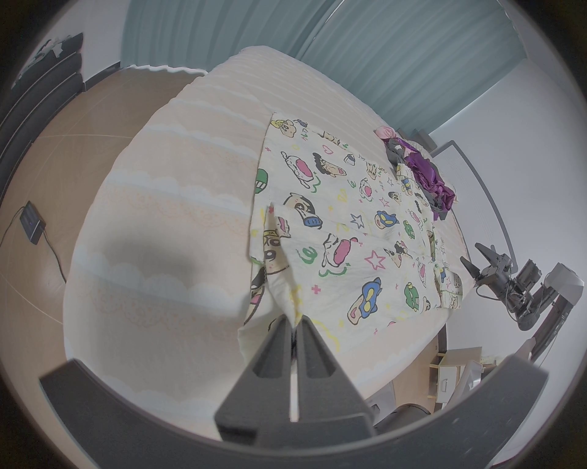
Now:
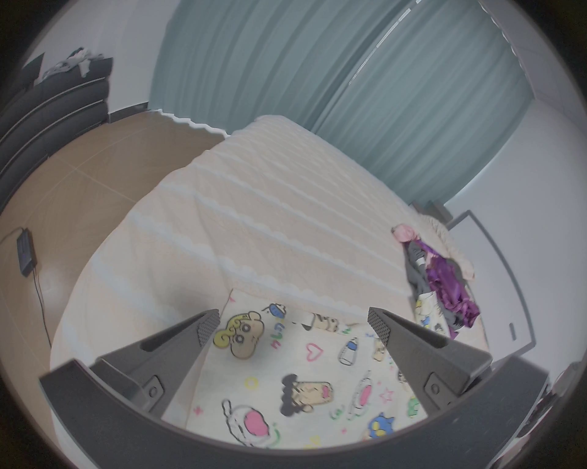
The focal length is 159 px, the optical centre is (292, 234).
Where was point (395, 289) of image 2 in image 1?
[378, 156]
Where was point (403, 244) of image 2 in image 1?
[383, 140]
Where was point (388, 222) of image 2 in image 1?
[371, 126]
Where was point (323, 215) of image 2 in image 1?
[317, 102]
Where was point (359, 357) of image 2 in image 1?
[357, 165]
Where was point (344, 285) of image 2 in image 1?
[339, 134]
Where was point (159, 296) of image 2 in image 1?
[231, 108]
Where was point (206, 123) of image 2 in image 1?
[184, 66]
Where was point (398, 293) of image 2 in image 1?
[381, 159]
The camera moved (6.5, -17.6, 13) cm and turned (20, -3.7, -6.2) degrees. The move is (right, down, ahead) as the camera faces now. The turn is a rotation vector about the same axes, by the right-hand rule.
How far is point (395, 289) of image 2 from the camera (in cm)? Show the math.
Same point in image 1: (378, 156)
Lens distortion: too large to triangulate
Depth by eye ≈ 30.8 cm
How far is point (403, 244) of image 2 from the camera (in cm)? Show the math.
Same point in image 1: (383, 140)
Lens distortion: too large to triangulate
Depth by eye ≈ 49.0 cm
